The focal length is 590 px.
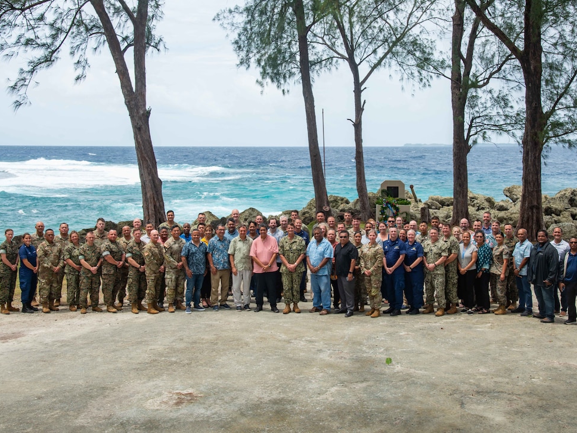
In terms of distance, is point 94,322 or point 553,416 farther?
point 94,322

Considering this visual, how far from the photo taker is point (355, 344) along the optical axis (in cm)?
794

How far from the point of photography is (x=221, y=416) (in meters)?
5.67

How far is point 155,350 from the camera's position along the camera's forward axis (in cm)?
775

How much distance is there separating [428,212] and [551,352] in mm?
13936

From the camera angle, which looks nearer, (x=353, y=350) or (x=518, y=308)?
(x=353, y=350)

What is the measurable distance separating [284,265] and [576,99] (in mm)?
9840

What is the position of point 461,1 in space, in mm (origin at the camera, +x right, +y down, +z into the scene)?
(4139, -5135, 14174)

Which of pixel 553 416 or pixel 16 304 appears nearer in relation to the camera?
pixel 553 416

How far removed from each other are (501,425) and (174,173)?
57.1m

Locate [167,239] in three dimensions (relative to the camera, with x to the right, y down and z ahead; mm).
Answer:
(-2118, 403, 10457)

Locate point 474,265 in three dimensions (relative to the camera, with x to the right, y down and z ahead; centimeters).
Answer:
(304, 81, 971)

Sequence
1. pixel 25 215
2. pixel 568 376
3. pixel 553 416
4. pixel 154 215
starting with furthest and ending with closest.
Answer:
pixel 25 215 → pixel 154 215 → pixel 568 376 → pixel 553 416

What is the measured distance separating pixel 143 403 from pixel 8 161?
77.0 m

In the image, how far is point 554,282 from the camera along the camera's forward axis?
882 centimetres

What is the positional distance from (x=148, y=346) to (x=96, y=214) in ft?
98.2

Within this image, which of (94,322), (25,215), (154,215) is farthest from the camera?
(25,215)

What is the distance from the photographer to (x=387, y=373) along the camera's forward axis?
6.79 metres

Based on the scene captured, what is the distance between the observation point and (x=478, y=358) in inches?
286

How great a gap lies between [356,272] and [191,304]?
10.5ft

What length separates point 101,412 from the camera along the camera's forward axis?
581 cm

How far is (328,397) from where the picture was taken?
610 centimetres

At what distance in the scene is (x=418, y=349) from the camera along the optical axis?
7.66 m
